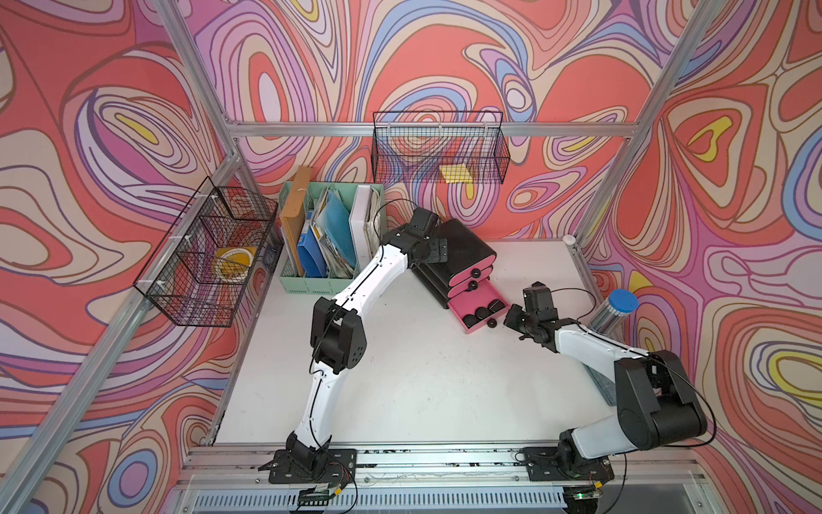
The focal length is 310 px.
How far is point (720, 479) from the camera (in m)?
0.699
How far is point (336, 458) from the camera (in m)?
0.761
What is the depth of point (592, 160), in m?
1.005
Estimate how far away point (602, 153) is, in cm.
98.7
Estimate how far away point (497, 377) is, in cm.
89.2
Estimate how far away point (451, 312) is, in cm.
99.9
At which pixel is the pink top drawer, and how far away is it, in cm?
(475, 272), 92.9 cm
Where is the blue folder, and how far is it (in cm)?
(312, 258), 94.9 cm
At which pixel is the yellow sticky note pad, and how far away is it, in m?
(457, 173), 0.930 m
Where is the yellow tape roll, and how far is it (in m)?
(232, 264), 0.711 m
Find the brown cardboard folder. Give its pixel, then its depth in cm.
(293, 220), 82.3 cm
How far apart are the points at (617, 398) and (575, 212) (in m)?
0.852
